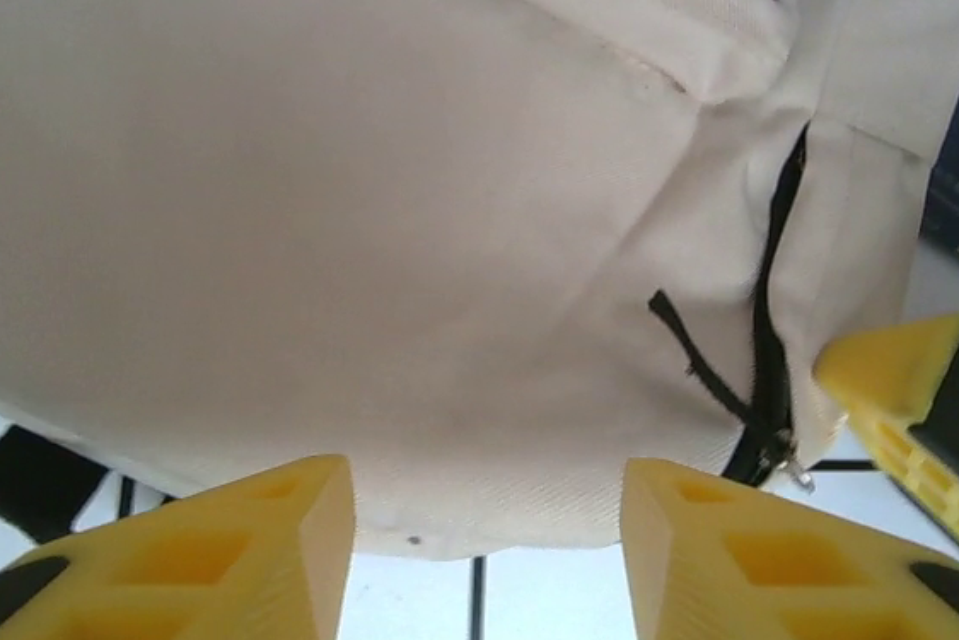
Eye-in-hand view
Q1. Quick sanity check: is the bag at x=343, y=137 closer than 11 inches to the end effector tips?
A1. Yes.

